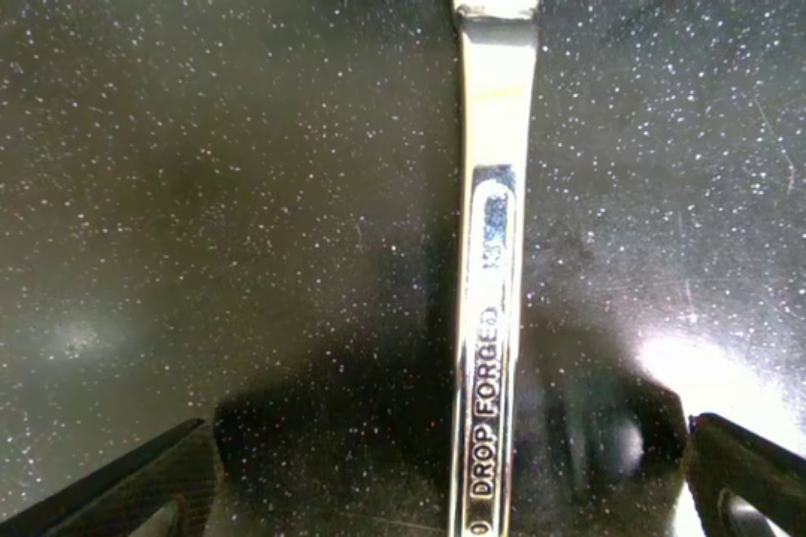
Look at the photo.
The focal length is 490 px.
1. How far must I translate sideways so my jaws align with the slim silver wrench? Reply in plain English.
With respect to the gripper tips, the lateral displacement of the slim silver wrench is 0.009 m to the right.
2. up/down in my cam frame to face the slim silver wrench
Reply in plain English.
Pointing the TCP at the slim silver wrench means moving it in the image up.
